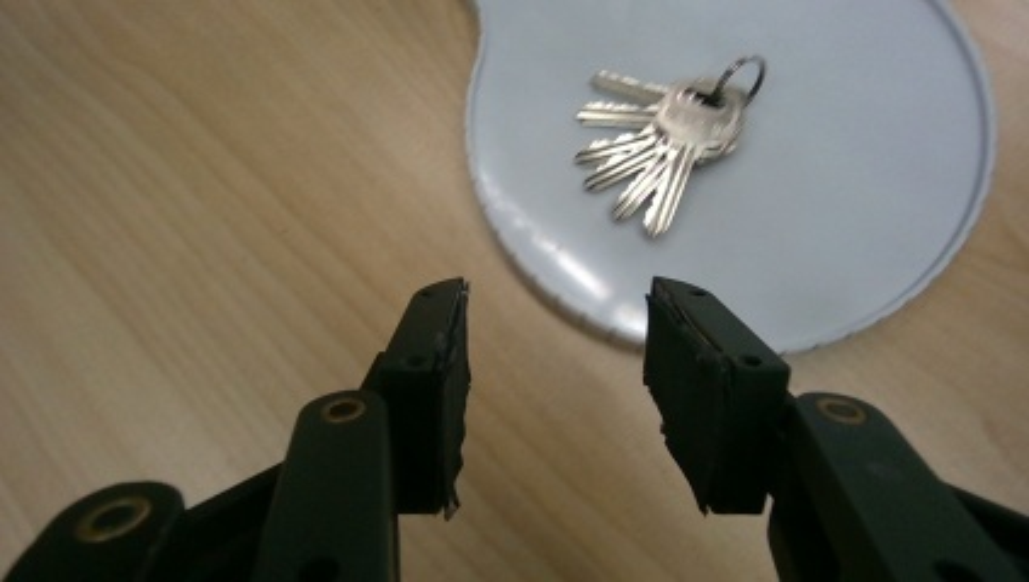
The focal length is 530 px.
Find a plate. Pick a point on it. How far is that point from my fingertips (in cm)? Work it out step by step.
Where the fingertips would meet: at (555, 321), depth ≈ 11.2 cm
Plate: at (826, 219), depth ≈ 16.6 cm
Forward = object depth − fingertip depth = 16.6 − 11.2 = 5.4 cm
Right of the fingertips ≈ 9.0 cm
Down from the fingertips ≈ -2.9 cm
Straight-line distance = √(forward² + right² + down²) = √(5.4² + 9.0² + (-2.9)²) = 10.9 cm
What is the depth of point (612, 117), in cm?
18.2
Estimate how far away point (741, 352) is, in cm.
7.5
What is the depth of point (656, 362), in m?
0.099
